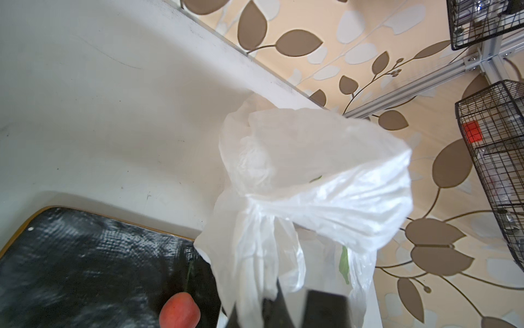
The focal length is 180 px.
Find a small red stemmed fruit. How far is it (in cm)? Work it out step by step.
Pixel: (180, 311)
Endpoints: (161, 309), (199, 309)
Apparent span = 199 - 161 = 38 px
Actual span ≈ 3.7 cm
Distance = focal length × actual span / apparent span = 180 × 3.7 / 38 = 17.5 cm
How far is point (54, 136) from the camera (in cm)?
18.3
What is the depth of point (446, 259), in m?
0.530
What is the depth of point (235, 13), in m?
0.372
